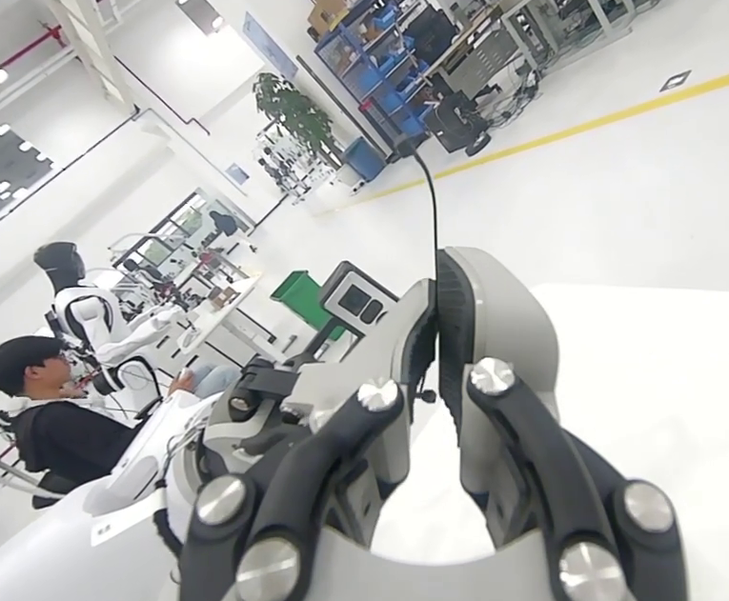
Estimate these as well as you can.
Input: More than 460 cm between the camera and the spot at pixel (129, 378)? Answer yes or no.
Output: No
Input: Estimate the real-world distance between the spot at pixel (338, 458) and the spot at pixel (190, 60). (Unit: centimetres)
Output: About 736.3 cm
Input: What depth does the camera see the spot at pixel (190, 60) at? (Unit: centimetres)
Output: About 618.3 cm
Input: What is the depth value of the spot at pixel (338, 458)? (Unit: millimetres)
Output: About 79 mm
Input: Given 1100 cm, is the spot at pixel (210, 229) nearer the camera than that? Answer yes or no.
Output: Yes
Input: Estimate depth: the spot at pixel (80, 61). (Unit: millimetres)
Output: About 6245 mm
